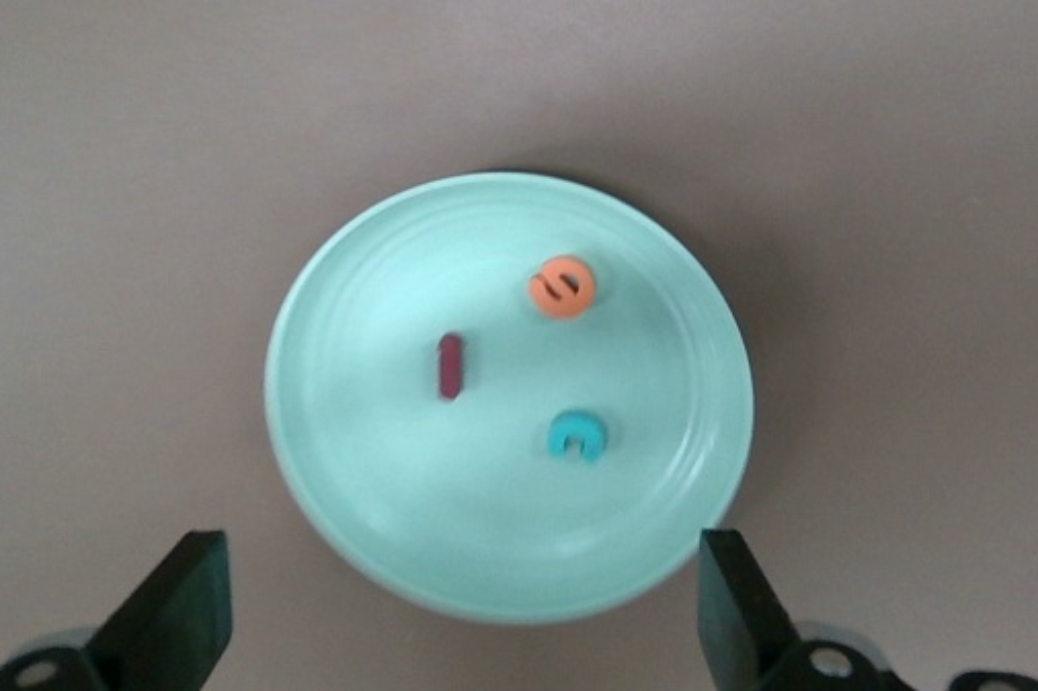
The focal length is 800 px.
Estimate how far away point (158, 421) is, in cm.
35.7
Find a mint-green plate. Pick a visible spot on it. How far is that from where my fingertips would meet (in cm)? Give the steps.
Where the fingertips would meet: pixel (467, 547), depth: about 16.4 cm
Mint-green plate: pixel (450, 503), depth: about 35.0 cm
Ahead = object depth - fingertip depth = 35.0 - 16.4 = 18.6 cm
Right of the fingertips: about -1.9 cm
Down from the fingertips: about 5.1 cm
Total distance = sqrt(ahead^2 + right^2 + down^2) = sqrt(18.6^2 + (-1.9)^2 + 5.1^2) = 19.4 cm
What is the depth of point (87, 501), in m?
0.370
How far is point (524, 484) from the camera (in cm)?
34.5
